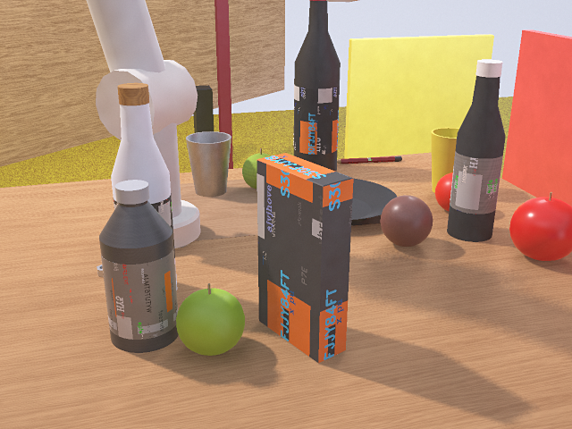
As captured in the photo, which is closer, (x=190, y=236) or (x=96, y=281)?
(x=96, y=281)

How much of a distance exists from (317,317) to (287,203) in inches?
4.22

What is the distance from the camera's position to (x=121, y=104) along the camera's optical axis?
25.11 inches

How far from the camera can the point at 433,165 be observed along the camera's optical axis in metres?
1.012

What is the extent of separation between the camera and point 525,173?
124.2 centimetres

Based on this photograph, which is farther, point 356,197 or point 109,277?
point 356,197

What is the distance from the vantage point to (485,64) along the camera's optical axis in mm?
785

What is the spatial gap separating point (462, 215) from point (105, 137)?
4.192 metres

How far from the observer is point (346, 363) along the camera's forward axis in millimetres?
601

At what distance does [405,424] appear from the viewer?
1.719 ft

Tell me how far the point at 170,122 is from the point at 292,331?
0.318m

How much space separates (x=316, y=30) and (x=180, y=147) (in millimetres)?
3561

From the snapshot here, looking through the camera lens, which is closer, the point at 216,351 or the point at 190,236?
the point at 216,351

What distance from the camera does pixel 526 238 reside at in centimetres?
77.6

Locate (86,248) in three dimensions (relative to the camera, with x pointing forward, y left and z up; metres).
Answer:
(0.833, 0.258, -0.043)

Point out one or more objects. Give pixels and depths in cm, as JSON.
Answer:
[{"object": "box", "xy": [304, 253], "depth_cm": 57.7}, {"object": "bottle", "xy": [138, 273], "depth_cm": 58.4}]

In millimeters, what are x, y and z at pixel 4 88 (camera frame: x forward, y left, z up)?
(3980, 1733, 774)

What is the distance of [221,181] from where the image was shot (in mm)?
1004
